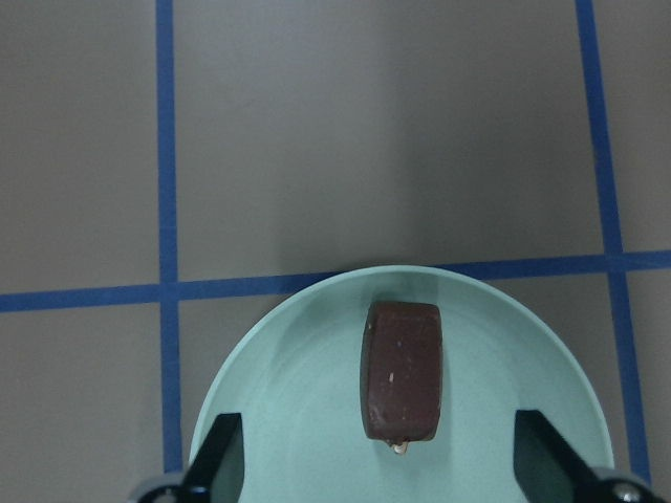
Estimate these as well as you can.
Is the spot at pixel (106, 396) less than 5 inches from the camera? no
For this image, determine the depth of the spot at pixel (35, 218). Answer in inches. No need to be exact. roughly 10 inches
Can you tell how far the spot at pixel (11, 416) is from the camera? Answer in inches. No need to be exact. roughly 10 inches
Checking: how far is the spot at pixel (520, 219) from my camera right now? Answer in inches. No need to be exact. roughly 10 inches
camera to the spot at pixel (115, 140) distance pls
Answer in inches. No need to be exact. roughly 11 inches
